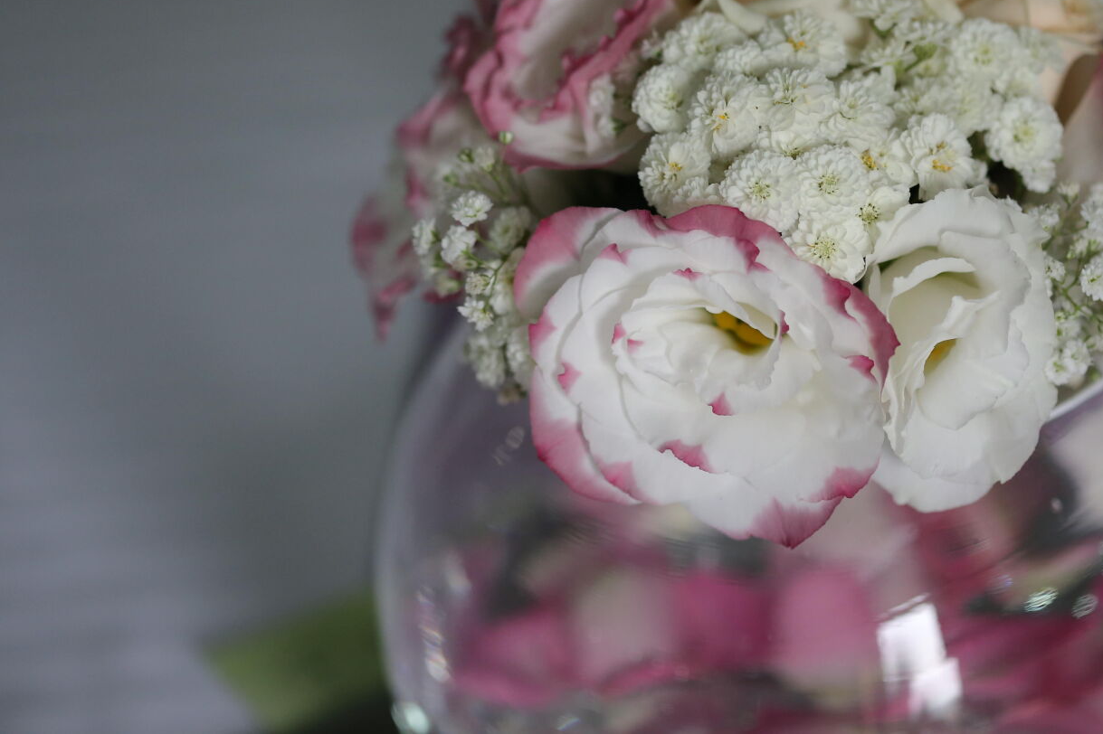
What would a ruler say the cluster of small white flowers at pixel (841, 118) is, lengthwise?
It comes to about 6.5 cm.
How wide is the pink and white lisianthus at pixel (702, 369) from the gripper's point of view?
My estimate is 6.3 cm.
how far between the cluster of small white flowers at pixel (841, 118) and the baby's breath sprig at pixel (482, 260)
About 6.7 cm.
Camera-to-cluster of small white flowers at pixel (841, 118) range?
The depth is 27.3 cm.
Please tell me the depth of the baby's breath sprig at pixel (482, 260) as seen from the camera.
It's roughly 29.4 cm from the lens.
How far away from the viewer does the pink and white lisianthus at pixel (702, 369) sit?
About 26.8 cm.
